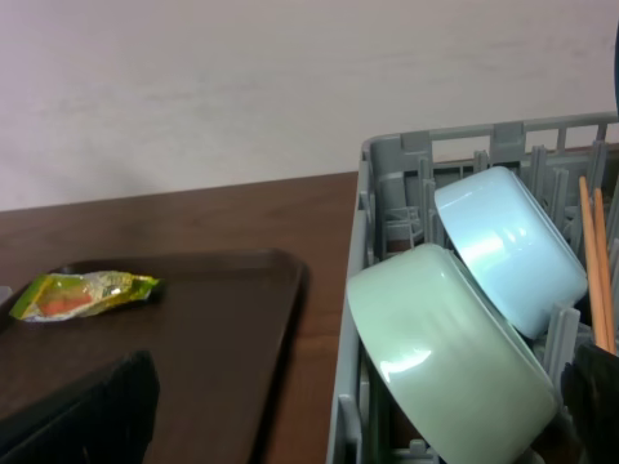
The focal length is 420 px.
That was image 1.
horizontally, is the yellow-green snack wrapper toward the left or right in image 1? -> left
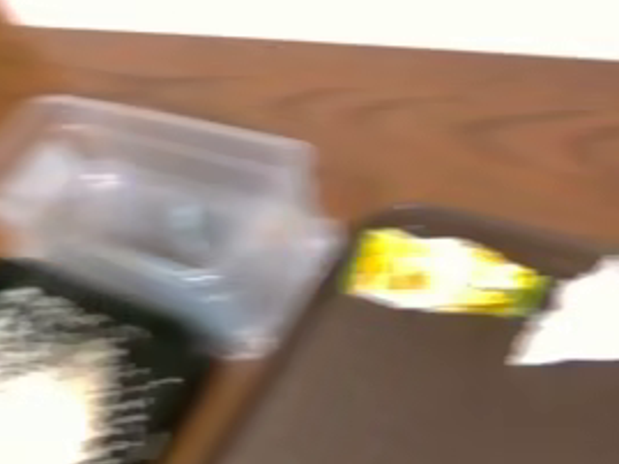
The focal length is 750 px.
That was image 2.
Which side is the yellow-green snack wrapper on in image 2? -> right
